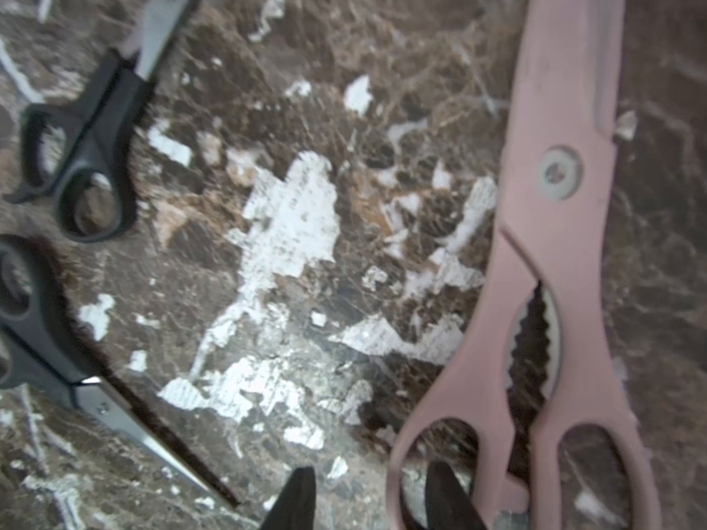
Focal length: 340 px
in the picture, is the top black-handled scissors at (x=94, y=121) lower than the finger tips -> No.
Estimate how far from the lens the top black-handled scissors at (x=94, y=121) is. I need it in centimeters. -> Roughly 12 centimeters.
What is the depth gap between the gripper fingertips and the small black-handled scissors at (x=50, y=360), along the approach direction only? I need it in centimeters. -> Roughly 4 centimeters.
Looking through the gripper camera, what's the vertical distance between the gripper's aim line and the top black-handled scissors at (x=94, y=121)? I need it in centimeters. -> 8 centimeters up.
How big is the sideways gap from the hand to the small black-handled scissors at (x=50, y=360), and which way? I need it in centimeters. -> 12 centimeters left.
